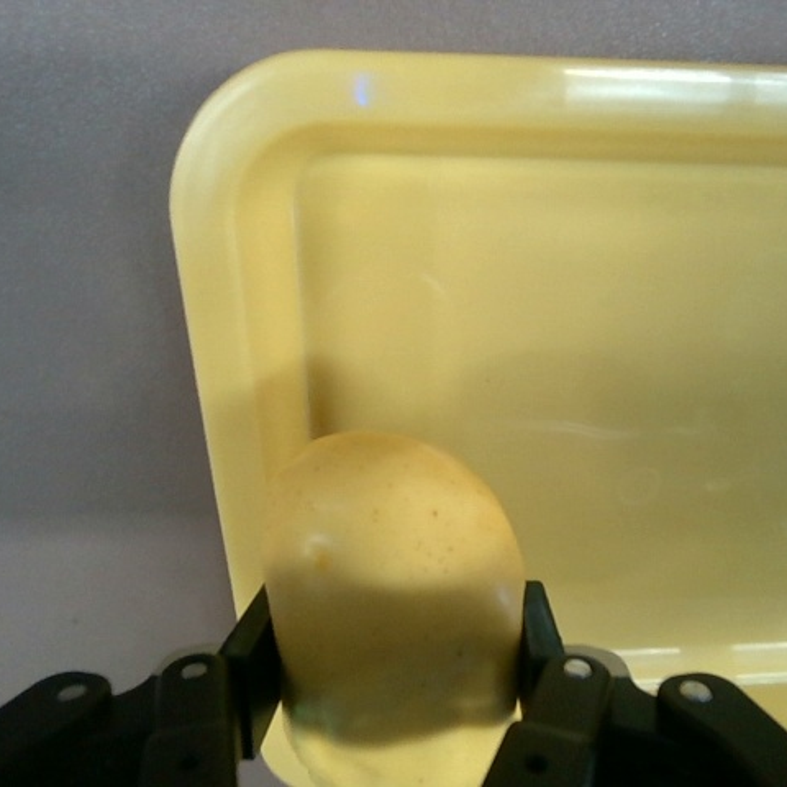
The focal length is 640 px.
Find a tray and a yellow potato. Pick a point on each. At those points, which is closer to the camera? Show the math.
Tray: pixel (658, 291), depth ≈ 19.3 cm
Yellow potato: pixel (395, 574), depth ≈ 12.0 cm
Compare the depths: 12.0 < 19.3
Closer to the camera: yellow potato
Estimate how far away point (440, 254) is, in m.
0.185
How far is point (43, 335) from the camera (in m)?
0.186
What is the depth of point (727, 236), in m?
0.186
